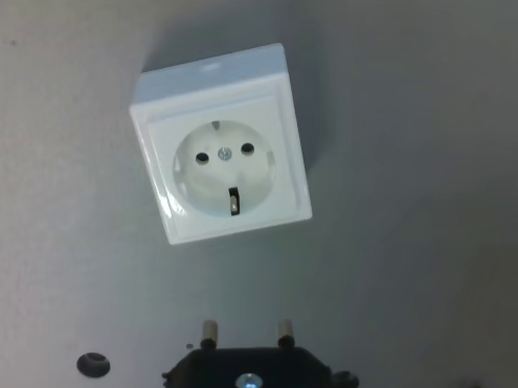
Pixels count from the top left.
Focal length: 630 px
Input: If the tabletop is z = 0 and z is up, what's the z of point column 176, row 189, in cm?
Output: 4.9 centimetres
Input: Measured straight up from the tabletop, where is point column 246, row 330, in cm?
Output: 0.0 centimetres
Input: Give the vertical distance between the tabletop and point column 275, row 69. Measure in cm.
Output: 3.8 centimetres
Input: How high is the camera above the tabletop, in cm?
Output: 27.3 centimetres
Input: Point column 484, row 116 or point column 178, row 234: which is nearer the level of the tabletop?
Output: point column 484, row 116
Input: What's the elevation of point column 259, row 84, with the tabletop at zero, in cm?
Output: 4.5 centimetres
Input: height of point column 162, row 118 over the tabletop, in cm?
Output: 5.0 centimetres
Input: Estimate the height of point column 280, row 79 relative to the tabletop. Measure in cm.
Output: 4.4 centimetres
